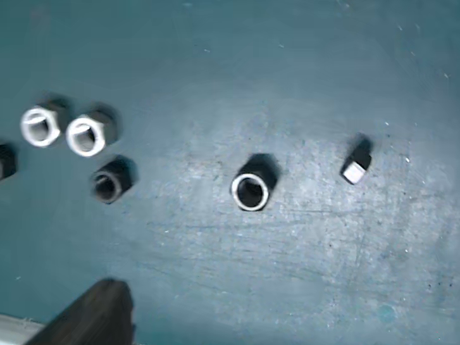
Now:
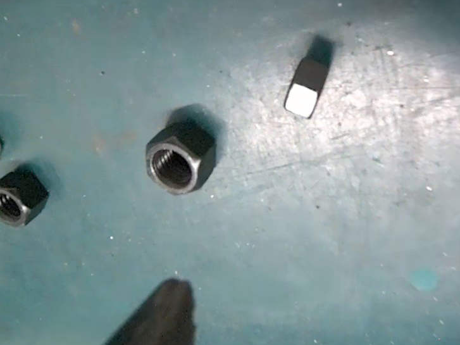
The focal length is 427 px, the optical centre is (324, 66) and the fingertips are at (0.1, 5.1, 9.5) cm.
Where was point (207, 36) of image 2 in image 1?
[300, 116]
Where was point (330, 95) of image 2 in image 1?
[364, 174]
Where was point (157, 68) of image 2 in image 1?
[257, 125]
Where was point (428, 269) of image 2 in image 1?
[390, 307]
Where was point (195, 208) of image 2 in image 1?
[245, 225]
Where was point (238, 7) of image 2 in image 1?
[326, 104]
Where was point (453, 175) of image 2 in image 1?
[423, 246]
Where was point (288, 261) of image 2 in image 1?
[297, 280]
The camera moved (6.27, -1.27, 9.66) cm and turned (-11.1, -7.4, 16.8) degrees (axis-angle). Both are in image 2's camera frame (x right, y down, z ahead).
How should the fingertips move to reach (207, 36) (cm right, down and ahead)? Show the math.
Match in image 1: (300, 116)
Lens distortion: small
Without the rotation = (300, 116) rotated by (11.1, 7.4, -16.8) degrees = (358, 31)
Disparity in x = 358 - 207 = 151 px
Pixels from centre = 358 - 324 = 34 px
Depth = (focal length * move right - pixels from centre * move ahead) / disparity = (427 * 6.27 - 34 * 9.66) / 151 = (2677.29 - 328.44) / 151 = 2348.85 / 151 = 15.6 cm
Right of the camera = (x - centre x) * depth / focal length = (207 - 324) * 15.6 / 427 = -4.3 cm
Down from the camera = (y - centre y) * depth / focal length = (36 - 66) * 15.6 / 427 = -1.1 cm
Offset = (right, down, depth) - fingertips = (-4.3, -1.1, 15.6) - (0.1, 5.1, 9.5) = (-4.4, -6.2, 6.1) cm
Would closing now pinch that exact spot? no
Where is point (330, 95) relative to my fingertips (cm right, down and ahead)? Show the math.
Match in image 1: (364, 174)
Lens distortion: small
Without the rotation = (364, 174) rotated by (11.1, 7.4, -16.8) degrees = (436, 68)
Disparity in x = 436 - 330 = 106 px
Pixels from centre = 436 - 324 = 112 px
Depth = (focal length * move right - pixels from centre * move ahead) / disparity = (427 * 6.27 - 112 * 9.66) / 106 = (2677.29 - 1081.92) / 106 = 1595.37 / 106 = 15.1 cm
Right of the camera = (x - centre x) * depth / focal length = (330 - 324) * 15.1 / 427 = 0.2 cm
Down from the camera = (y - centre y) * depth / focal length = (95 - 66) * 15.1 / 427 = 1.0 cm
Offset = (right, down, depth) - fingertips = (0.2, 1.0, 15.1) - (0.1, 5.1, 9.5) = (0.1, -4.1, 5.6) cm
Would closing now pinch that exact spot? no
